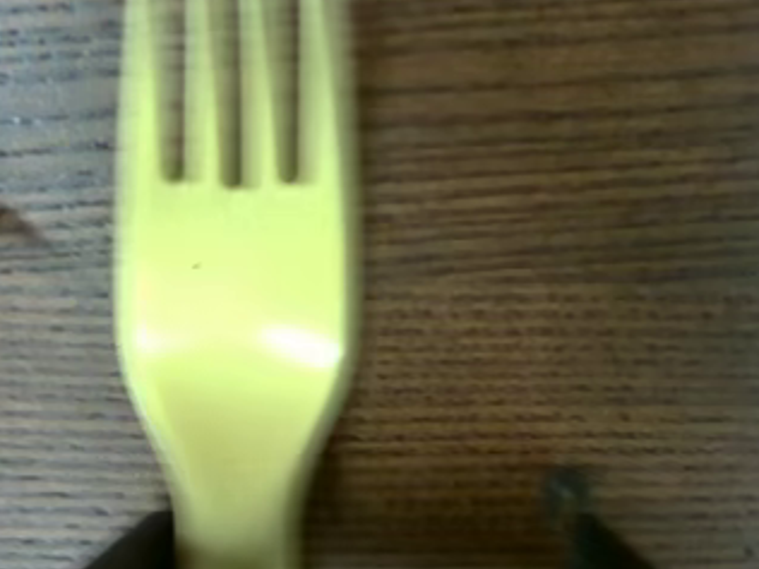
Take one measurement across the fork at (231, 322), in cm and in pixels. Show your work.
Physical size ≈ 2.7 cm
Endpoints: (116, 322), (356, 322)
Size in pixels = 356 − 116 = 240 px
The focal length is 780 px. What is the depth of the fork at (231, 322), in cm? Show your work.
Distance from the camera = focal length × physical size ÷ size in pixels = 780 × 2.7 ÷ 240 = 8.8 cm
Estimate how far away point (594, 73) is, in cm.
8.9
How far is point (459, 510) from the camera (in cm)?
10.0
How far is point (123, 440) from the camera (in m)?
0.097
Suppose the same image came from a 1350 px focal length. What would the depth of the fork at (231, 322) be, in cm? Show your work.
Distance from the camera = focal length × physical size ÷ size in pixels = 1350 × 2.7 ÷ 240 = 15.2 cm
